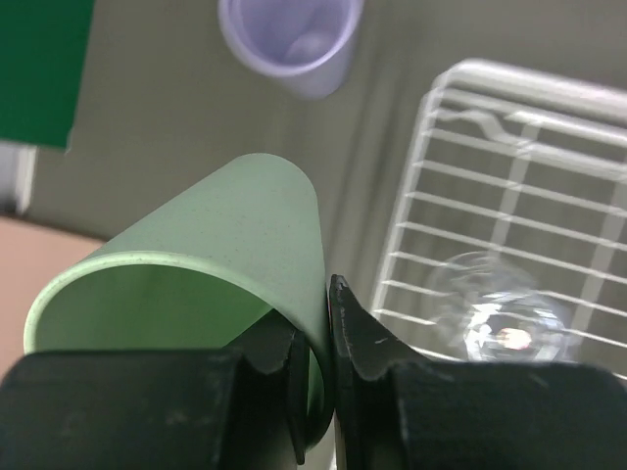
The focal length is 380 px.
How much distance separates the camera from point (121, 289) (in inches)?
5.04

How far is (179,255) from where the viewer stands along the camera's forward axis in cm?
8.8

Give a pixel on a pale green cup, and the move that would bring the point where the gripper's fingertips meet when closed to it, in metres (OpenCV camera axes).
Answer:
(225, 245), offset (-0.024, -0.017, -0.052)

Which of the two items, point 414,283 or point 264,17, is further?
point 414,283

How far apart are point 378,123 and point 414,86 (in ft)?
0.151

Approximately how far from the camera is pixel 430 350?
0.377 m

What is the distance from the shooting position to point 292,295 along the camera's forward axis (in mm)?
98

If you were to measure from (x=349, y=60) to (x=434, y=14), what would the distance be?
0.324 ft

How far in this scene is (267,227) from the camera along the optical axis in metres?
0.118

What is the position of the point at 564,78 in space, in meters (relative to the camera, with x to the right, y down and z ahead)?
(0.217, -0.138, 0.333)

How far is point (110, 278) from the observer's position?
0.122 metres

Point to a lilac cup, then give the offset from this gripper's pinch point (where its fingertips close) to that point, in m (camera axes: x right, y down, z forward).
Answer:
(289, 39), offset (-0.027, -0.198, 0.197)

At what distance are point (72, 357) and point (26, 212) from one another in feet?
1.594

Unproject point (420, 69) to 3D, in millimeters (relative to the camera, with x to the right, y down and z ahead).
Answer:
(93, -152, 347)

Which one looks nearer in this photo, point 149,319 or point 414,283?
point 149,319

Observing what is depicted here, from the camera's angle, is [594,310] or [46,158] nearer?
[594,310]

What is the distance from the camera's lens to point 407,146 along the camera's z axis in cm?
35.7

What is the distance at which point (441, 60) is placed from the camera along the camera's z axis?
1.130 ft

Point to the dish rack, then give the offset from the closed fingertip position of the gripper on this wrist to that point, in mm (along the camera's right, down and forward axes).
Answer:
(509, 186), offset (175, -64, 201)

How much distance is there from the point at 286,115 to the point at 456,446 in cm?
36.5
